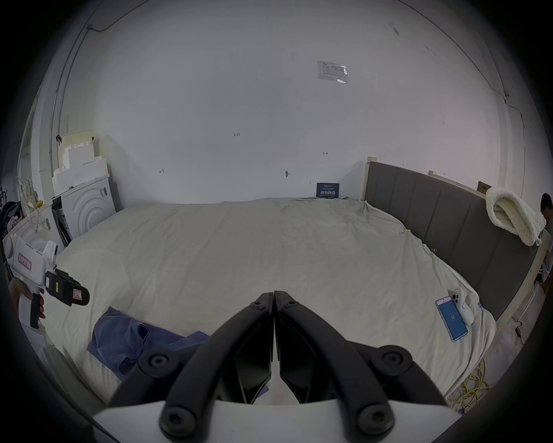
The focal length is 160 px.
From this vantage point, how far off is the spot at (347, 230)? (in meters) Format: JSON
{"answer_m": 0.690}
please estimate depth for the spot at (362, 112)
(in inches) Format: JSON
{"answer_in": 36.4}
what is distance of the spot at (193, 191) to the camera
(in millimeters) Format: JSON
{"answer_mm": 1142}
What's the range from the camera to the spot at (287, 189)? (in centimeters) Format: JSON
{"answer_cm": 116.7}
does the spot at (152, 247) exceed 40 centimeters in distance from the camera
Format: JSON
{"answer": true}
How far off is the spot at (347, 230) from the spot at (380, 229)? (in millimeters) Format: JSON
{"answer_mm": 174}
